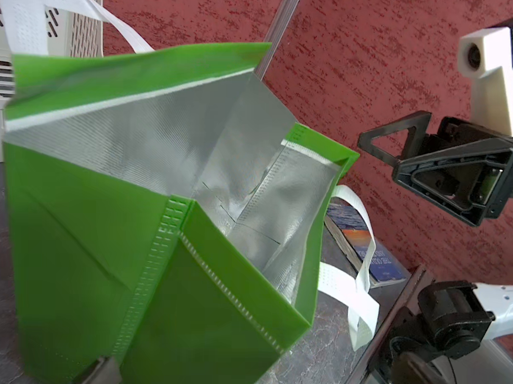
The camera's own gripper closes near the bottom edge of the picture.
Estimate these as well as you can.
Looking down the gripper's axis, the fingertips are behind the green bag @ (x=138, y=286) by 5.7 centimetres.
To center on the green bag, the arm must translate left.
